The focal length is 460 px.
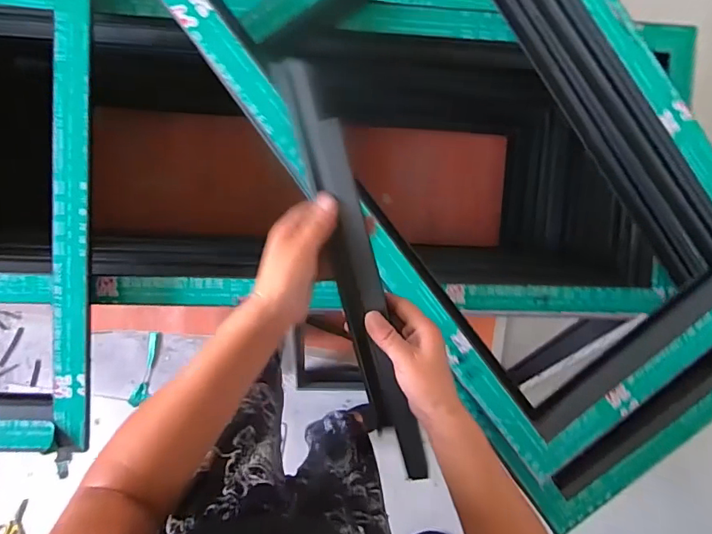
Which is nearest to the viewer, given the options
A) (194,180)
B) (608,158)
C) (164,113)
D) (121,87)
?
(608,158)

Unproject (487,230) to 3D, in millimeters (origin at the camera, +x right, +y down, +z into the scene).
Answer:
(406, -114, 1433)

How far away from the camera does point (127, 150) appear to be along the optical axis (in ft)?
3.990

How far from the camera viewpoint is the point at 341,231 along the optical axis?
45.2 centimetres

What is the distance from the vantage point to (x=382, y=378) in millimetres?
485

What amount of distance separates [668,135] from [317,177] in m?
0.531

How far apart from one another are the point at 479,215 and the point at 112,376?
1.198m

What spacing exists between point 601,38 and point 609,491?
0.685 metres

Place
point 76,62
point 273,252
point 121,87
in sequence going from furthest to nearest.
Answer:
point 121,87, point 76,62, point 273,252

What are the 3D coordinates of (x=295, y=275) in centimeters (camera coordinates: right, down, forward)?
(-5.5, 0.7, 41.8)

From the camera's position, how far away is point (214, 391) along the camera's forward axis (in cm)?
40.0

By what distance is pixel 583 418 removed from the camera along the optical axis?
0.657m

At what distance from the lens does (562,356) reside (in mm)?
1224

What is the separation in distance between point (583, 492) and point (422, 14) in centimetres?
81.6

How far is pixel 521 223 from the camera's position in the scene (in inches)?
54.05

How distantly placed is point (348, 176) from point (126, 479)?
0.318 m

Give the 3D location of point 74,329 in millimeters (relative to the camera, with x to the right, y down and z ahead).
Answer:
(-398, 88, 647)

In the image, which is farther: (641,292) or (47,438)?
(641,292)

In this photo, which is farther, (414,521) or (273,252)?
(414,521)

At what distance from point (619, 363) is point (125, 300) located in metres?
0.750

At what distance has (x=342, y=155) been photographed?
43.5 centimetres

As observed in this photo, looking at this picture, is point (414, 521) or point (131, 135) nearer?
point (131, 135)

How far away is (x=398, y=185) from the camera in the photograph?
1.362 metres
